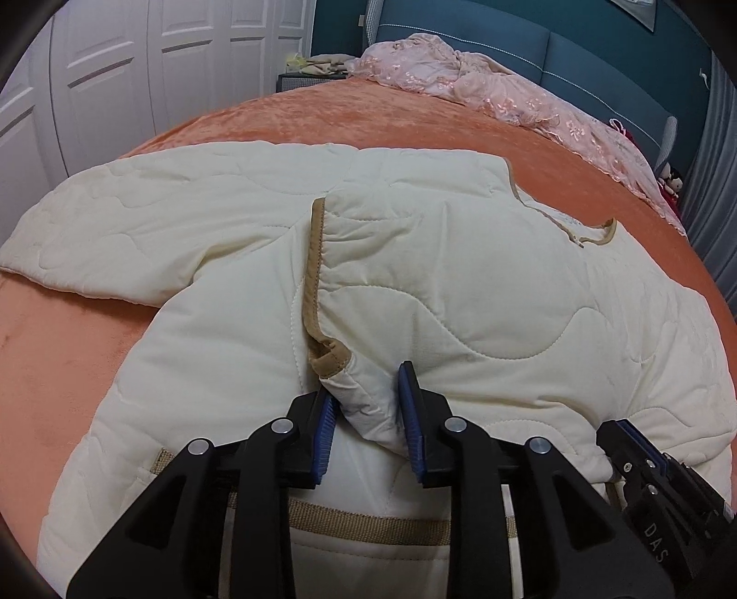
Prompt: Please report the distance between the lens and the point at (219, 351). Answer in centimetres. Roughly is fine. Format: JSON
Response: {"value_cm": 10}

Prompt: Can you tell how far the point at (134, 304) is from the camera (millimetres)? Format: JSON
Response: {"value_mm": 125}

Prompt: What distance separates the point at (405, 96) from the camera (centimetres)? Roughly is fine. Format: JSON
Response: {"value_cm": 73}

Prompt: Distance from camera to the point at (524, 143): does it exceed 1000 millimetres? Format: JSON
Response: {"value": false}

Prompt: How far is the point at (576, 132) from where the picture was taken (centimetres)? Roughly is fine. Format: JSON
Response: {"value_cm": 77}

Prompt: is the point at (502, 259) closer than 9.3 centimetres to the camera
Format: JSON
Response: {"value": false}

